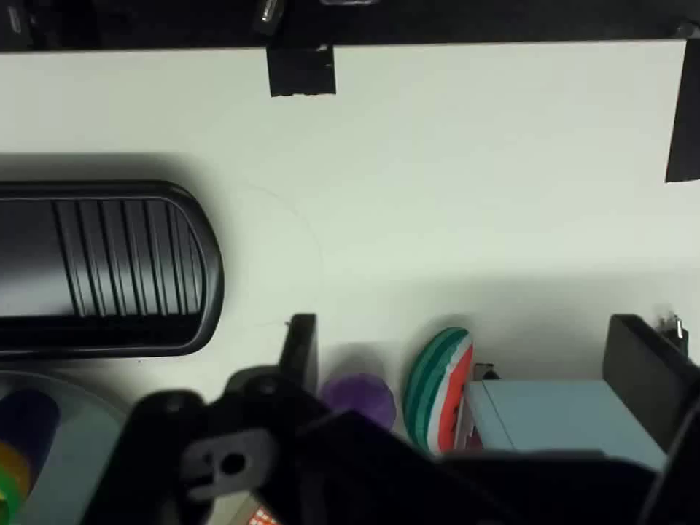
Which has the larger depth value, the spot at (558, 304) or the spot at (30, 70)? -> the spot at (558, 304)
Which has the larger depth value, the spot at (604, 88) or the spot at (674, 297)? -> the spot at (674, 297)
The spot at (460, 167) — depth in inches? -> 17.4 in
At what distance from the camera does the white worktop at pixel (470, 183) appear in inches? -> 17.6 in
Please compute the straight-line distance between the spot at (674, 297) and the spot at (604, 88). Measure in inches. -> 8.5 in
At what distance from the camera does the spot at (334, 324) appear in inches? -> 19.3 in
